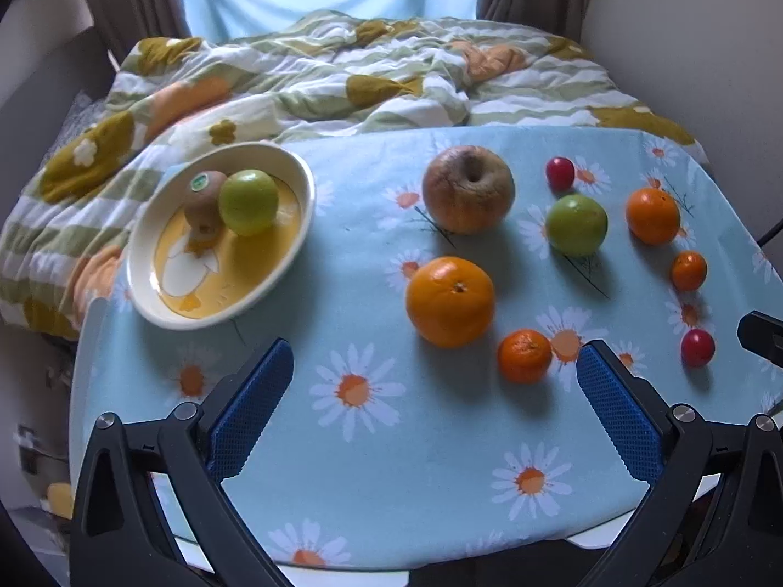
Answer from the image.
> Seen from the camera, which is farther off, the cream plate or the kiwi? Tell me briefly.
The kiwi is the farther one.
> Distance of the green apple seen at [248, 202] from the lens (metres)? Round it. Tell me briefly.
The green apple seen at [248, 202] sits about 0.23 m away.
> For a two-finger grasp, how wide is the brownish apple seen at [468, 189] (metres)? Round it. Tell me briefly.
Best guess: 0.07 m.
> What distance separates the brownish apple seen at [468, 189] from the camera (metres)? Round it. Tell me briefly.
Roughly 0.24 m.
